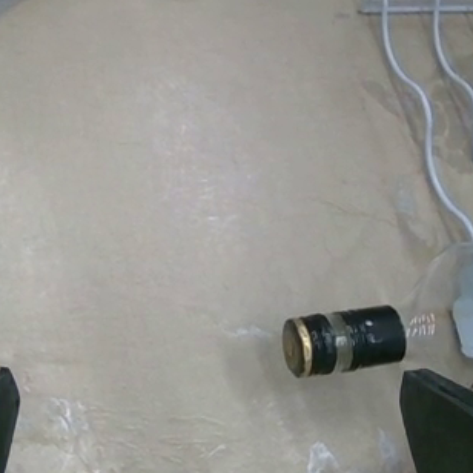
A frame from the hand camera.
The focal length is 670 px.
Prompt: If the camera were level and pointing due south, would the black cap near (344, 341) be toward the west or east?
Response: West.

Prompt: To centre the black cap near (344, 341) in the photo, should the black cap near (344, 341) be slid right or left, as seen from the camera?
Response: Left.

